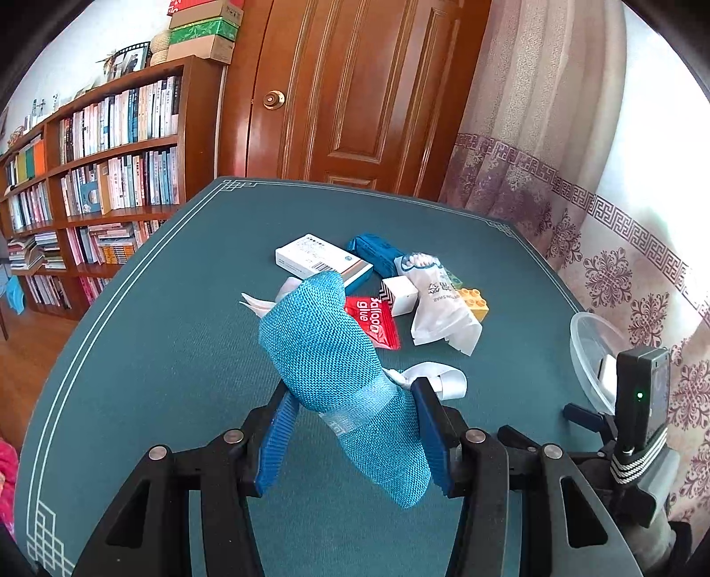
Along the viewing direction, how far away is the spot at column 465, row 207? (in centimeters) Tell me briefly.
The spot at column 465, row 207 is at a depth of 65 centimeters.

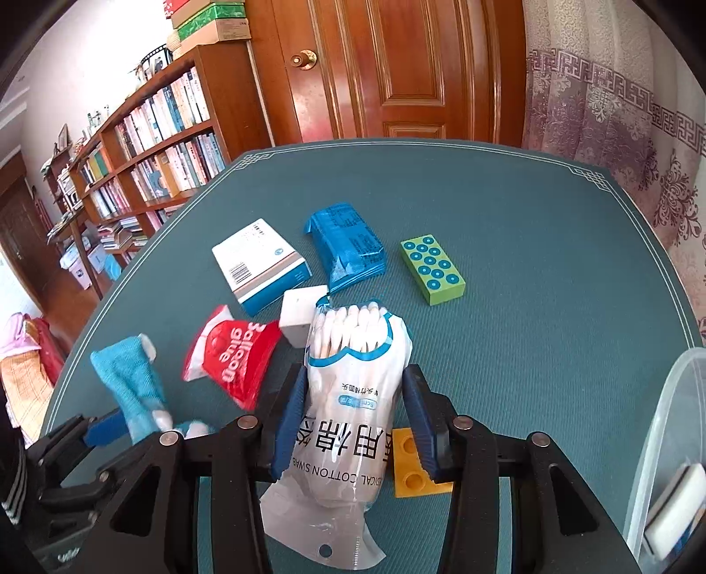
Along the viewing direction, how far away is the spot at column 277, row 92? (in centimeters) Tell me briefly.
The spot at column 277, row 92 is at a depth of 69 centimeters.

